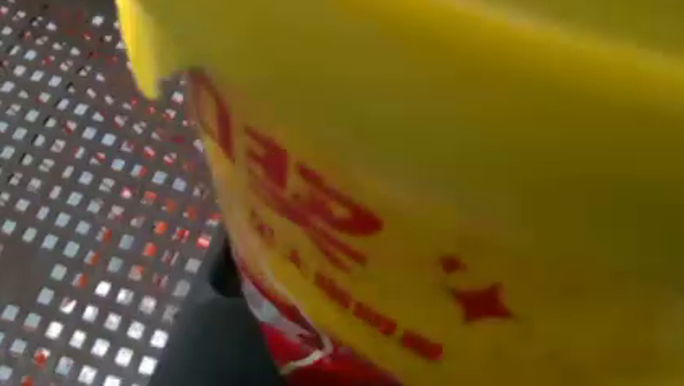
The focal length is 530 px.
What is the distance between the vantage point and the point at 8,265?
0.841 ft

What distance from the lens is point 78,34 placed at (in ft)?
0.950

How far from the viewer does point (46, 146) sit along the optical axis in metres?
0.273

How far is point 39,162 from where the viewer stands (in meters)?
0.270

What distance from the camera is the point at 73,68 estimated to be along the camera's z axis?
0.283 meters

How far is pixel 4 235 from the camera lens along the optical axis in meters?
0.258
